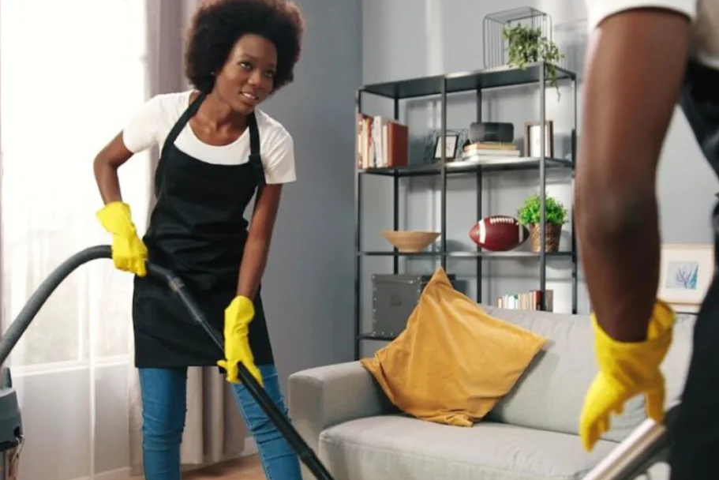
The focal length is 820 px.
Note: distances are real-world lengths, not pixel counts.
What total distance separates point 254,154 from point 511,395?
1.20m

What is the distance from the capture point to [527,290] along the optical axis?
160 inches

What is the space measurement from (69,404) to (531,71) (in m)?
2.49

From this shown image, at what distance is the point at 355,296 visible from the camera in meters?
4.28

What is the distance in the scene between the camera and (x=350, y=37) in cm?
470

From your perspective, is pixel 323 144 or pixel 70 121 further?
pixel 323 144

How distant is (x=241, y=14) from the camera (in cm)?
231

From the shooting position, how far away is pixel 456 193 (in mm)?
4310

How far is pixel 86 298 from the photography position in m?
3.28

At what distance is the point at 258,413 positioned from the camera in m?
2.22

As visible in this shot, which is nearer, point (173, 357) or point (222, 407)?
point (173, 357)

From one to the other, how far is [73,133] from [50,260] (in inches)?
20.2

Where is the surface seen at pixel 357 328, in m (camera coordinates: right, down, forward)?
(-0.01, 0.45, 4.26)

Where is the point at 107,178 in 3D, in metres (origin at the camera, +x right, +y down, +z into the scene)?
(-0.72, -0.18, 2.36)

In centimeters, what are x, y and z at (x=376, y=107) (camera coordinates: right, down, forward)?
(10, -74, 462)

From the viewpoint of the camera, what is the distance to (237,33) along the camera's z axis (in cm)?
230

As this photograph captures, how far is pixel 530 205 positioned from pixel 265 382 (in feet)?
6.35

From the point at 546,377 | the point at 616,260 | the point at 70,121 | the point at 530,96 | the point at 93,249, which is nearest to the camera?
the point at 616,260

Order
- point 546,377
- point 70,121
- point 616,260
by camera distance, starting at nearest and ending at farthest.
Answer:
point 616,260
point 546,377
point 70,121

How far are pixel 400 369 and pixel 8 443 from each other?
1.29 metres

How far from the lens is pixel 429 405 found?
276 centimetres

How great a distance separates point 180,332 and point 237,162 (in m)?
0.49

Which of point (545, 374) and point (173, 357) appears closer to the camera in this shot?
point (173, 357)
